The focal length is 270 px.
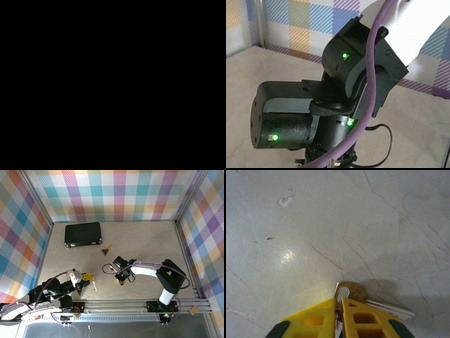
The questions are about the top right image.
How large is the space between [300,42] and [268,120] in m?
0.762

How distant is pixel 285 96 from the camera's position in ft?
0.881

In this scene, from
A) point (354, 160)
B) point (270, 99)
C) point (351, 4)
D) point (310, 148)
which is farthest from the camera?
point (351, 4)

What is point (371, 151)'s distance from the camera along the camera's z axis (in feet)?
1.777

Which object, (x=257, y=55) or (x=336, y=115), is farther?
(x=257, y=55)

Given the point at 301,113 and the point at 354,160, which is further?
the point at 354,160

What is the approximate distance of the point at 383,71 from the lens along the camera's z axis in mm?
264

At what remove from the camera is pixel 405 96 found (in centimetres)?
74.0

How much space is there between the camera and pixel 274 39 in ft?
3.443

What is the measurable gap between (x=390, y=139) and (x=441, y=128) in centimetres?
13.4

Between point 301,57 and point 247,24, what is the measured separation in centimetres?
22.8

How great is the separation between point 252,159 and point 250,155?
13 mm

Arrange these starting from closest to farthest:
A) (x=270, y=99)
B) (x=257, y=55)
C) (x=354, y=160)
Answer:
(x=270, y=99) < (x=354, y=160) < (x=257, y=55)

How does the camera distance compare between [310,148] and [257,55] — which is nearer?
[310,148]

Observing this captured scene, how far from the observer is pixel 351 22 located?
0.286 meters

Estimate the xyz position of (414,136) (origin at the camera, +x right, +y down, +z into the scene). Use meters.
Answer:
(0.165, 0.116, 0.591)

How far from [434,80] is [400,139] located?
0.309 meters

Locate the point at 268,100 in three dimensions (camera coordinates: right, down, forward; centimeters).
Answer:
(-6.8, 1.6, 26.1)

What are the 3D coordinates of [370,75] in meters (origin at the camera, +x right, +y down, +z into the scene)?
(0.029, -0.007, 0.249)

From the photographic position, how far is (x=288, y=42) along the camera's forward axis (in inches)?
40.31

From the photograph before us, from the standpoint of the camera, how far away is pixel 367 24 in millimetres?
276

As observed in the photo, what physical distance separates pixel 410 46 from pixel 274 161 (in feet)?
1.135

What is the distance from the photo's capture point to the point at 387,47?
262 millimetres
